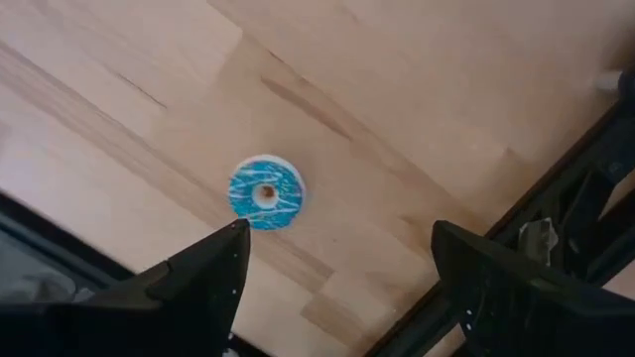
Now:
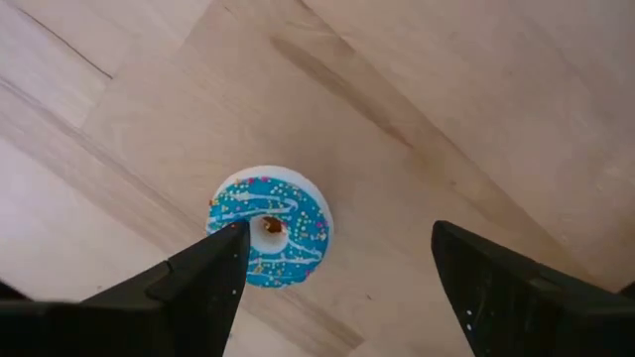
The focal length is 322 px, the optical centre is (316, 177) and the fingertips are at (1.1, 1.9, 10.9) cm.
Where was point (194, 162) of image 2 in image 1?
[220, 156]
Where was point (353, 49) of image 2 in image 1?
[308, 81]
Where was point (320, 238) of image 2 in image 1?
[297, 195]
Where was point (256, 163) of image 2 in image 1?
[257, 153]
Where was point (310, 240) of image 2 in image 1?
[290, 197]
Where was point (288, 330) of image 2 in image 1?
[280, 266]
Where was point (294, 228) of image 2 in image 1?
[280, 189]
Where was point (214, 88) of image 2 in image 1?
[231, 111]
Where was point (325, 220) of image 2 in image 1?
[300, 185]
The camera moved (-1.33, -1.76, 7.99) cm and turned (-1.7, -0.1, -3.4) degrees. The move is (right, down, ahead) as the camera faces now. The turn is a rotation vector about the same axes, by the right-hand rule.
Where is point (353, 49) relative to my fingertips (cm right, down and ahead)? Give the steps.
Same point in image 1: (308, 81)
Lens distortion: small
Without the rotation = (308, 81) rotated by (1.7, 0.1, 3.4) degrees = (315, 70)
Disparity in x = 315 - 353 = -38 px
Pixels from centre = 315 - 316 = -1 px
Depth = (focal length × move right - pixels from centre × move ahead) / disparity = (322 × (-1.33) - (-1) × 7.99) / (-38) = (-428.26 - (-7.99)) / (-38) = -420.27 / (-38) = 11.1 cm
Right of the camera = (x - centre x) × depth / focal length = (353 - 316) × 11.1 / 322 = 1.3 cm
Down from the camera = (y - centre y) × depth / focal length = (49 - 177) × 11.1 / 322 = -4.4 cm
From the fingertips = (right, down, depth) - fingertips = (1.3, -4.4, 11.1) - (1.1, 1.9, 10.9) = (0.2, -6.3, 0.2) cm
Between the fingers? no
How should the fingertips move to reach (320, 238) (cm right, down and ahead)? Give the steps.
Same point in image 1: (297, 195)
Lens distortion: small
Without the rotation = (297, 195) rotated by (1.7, 0.1, 3.4) degrees = (297, 184)
Disparity in y = 184 - 238 = -54 px
Pixels from centre = 184 - 177 = 7 px
Depth = (focal length × move down - pixels from centre × move ahead) / disparity = (322 × (-1.76) - 7 × 7.99) / (-54) = (-566.72 - 55.93) / (-54) = -622.65 / (-54) = 11.5 cm
Right of the camera = (x - centre x) × depth / focal length = (320 - 316) × 11.5 / 322 = 0.1 cm
Down from the camera = (y - centre y) × depth / focal length = (238 - 177) × 11.5 / 322 = 2.2 cm
From the fingertips = (right, down, depth) - fingertips = (0.1, 2.2, 11.5) - (1.1, 1.9, 10.9) = (-1.0, 0.3, 0.6) cm
Between the fingers? yes
